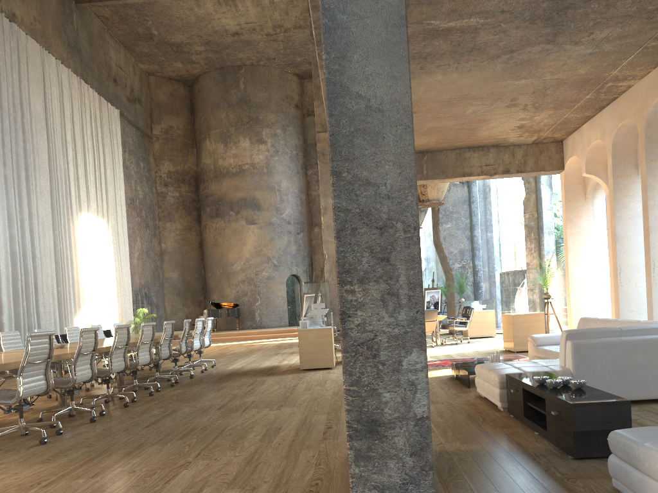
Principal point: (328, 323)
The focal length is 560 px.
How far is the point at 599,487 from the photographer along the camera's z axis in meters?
3.09

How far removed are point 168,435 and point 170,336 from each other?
4123 millimetres

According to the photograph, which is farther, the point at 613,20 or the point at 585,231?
the point at 585,231

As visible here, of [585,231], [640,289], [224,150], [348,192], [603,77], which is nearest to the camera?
[348,192]

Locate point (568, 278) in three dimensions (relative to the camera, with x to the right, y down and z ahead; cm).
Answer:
(446, -83, 1052)

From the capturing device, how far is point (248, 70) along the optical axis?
23974 millimetres

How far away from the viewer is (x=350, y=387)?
2972 mm

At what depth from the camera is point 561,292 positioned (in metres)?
26.7

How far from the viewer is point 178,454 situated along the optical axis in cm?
441

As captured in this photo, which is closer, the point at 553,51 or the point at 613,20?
the point at 613,20

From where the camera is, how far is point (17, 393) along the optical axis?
4999 mm

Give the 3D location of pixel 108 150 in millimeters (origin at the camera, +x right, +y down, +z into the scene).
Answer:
(-7545, -5894, 19303)

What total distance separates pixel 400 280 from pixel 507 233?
3140cm

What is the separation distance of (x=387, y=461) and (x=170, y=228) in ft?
77.1

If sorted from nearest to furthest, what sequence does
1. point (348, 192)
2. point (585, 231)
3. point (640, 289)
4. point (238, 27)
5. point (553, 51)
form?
1. point (348, 192)
2. point (553, 51)
3. point (640, 289)
4. point (585, 231)
5. point (238, 27)

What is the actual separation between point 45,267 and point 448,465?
46.4 feet

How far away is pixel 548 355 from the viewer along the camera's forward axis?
7.14 metres

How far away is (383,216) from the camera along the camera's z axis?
2.94 m

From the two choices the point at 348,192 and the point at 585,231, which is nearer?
the point at 348,192

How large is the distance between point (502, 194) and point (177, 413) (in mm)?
38137

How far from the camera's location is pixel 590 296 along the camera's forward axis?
10491 mm

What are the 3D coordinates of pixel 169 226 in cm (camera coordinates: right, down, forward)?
(-700, -423, 2475)

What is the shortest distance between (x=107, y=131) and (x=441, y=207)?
1168 cm
